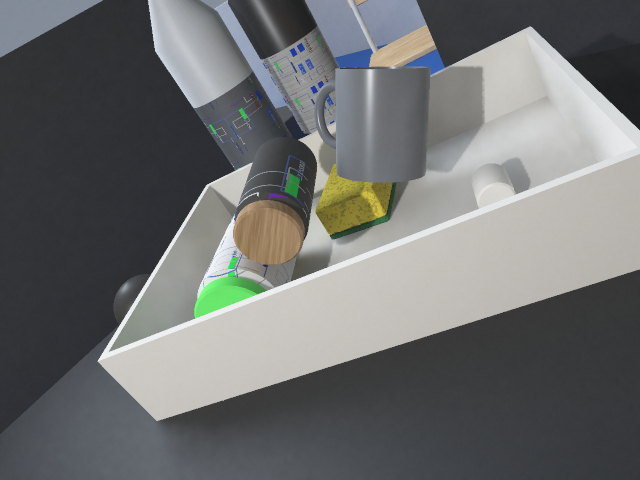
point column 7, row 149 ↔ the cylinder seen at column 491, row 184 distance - 79 cm
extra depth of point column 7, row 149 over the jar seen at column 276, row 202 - 45 cm
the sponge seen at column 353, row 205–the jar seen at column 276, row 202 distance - 12 cm
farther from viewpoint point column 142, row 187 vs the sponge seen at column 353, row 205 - point column 142, row 187
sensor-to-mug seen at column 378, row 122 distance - 45 cm
